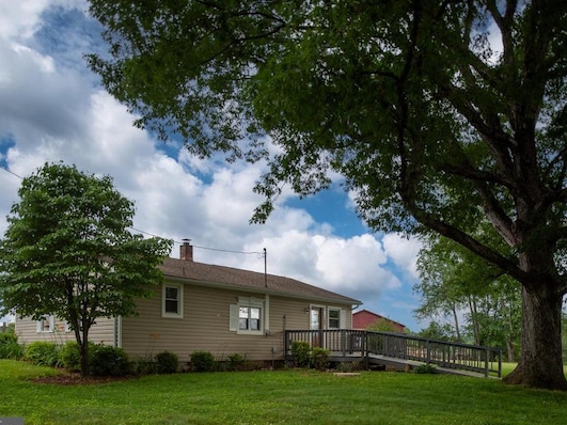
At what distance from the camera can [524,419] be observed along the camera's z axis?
9.48 m

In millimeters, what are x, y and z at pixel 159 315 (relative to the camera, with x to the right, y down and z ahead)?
(-3875, 3225, 18227)

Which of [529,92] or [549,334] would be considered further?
[549,334]

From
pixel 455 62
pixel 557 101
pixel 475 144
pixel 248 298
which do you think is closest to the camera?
pixel 455 62

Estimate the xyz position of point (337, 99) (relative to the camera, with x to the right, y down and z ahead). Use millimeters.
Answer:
(831, -1717, 8841)

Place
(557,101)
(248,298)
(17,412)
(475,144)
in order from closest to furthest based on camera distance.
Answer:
(17,412), (557,101), (475,144), (248,298)

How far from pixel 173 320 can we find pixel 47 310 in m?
4.57

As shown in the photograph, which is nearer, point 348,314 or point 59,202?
point 59,202

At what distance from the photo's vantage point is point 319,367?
20.3m

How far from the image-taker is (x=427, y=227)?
14522 millimetres

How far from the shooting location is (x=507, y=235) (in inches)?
581

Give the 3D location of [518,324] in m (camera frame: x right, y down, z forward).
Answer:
(14.45, 6.87, 35.52)

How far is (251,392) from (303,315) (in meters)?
12.0

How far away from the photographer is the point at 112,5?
26.6ft

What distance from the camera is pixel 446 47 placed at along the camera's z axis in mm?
9682

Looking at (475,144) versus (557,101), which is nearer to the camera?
(557,101)

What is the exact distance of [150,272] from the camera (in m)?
15.4

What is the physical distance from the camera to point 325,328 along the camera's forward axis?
24696mm

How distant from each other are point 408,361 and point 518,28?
38.3ft

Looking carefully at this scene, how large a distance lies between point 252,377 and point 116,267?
4.76m

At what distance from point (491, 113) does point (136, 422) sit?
9687mm

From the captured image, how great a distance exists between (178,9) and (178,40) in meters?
0.48

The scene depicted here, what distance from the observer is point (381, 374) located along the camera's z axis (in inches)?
698
